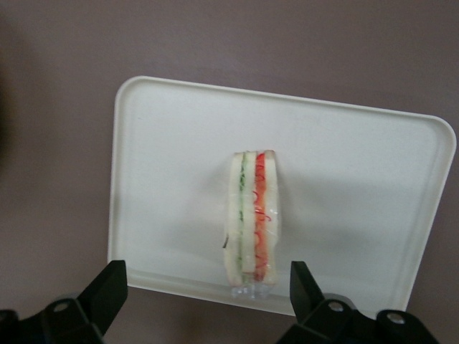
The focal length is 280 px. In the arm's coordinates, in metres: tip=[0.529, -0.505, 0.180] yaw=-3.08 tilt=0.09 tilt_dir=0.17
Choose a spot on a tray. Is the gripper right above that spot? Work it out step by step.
Tray: at (173, 158)
Where the gripper would land: (230, 204)
Offset right in the picture ≈ -0.073 m
Offset up in the picture ≈ 0.044 m
Picture right, in the arm's axes = (cos(yaw), sin(yaw)) = (cos(-3.08), sin(-3.08)) = (-0.998, -0.062)
Picture up, in the arm's axes = (-sin(yaw), cos(yaw)) = (0.062, -0.998)
Move = offset right * picture right + offset up * picture up = -0.073 * (-0.998, -0.062) + 0.044 * (0.062, -0.998) = (0.076, -0.039) m
New position = tip + move = (0.529, -0.505) + (0.076, -0.039) = (0.605, -0.544) m
Length of the move = sqrt(0.076^2 + (-0.039)^2) = 0.085 m
Lined up (within 0.02 m)? 0.085 >= 0.02, so no
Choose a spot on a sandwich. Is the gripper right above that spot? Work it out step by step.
Sandwich: at (253, 219)
Where the gripper would land: (230, 204)
Offset right in the picture ≈ 0.024 m
Offset up in the picture ≈ -0.013 m
Picture right, in the arm's axes = (cos(yaw), sin(yaw)) = (cos(-3.08), sin(-3.08)) = (-0.998, -0.062)
Picture up, in the arm's axes = (-sin(yaw), cos(yaw)) = (0.062, -0.998)
Move = offset right * picture right + offset up * picture up = 0.024 * (-0.998, -0.062) + (-0.013) * (0.062, -0.998) = (-0.025, 0.011) m
New position = tip + move = (0.529, -0.505) + (-0.025, 0.011) = (0.504, -0.494) m
Length of the move = sqrt((-0.025)^2 + 0.011^2) = 0.027 m
Lined up (within 0.02 m)? 0.027 >= 0.02, so no
